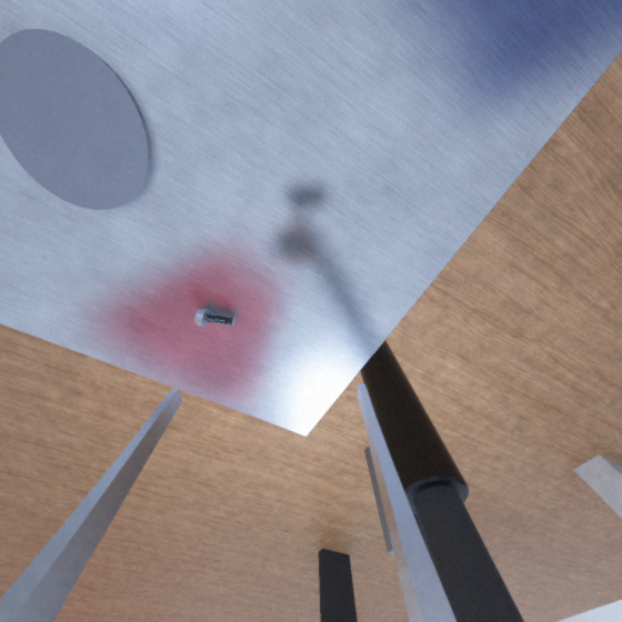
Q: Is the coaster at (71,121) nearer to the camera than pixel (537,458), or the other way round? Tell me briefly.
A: the coaster at (71,121)
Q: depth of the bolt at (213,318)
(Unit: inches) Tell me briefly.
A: 7.8 inches or so.
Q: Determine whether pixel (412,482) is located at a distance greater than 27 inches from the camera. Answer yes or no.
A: No.
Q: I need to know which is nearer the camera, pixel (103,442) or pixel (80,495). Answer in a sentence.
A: I'd say pixel (103,442).
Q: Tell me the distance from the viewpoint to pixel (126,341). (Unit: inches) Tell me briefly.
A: Close to 8.6 inches.
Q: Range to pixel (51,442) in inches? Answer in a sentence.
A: I'd say 46.4 inches.
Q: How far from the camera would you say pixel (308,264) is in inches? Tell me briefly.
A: 7.5 inches or so.
